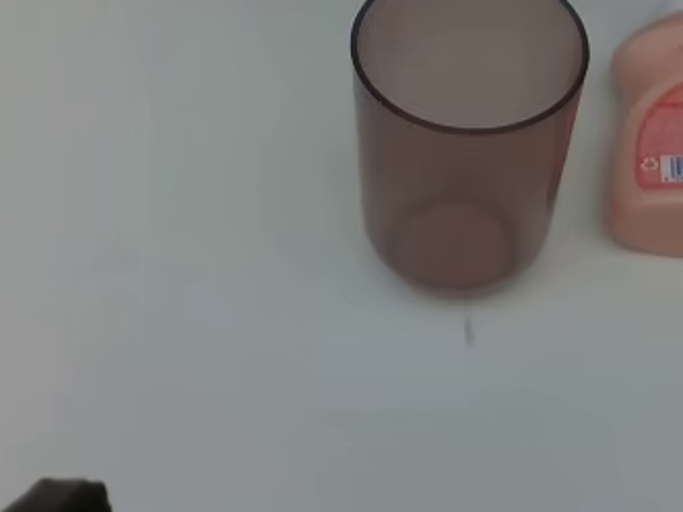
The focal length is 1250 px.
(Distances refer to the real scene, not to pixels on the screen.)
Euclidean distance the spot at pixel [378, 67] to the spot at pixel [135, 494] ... 146 mm.
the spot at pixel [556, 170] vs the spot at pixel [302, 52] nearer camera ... The spot at pixel [556, 170].
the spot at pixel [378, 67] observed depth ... 361 mm.
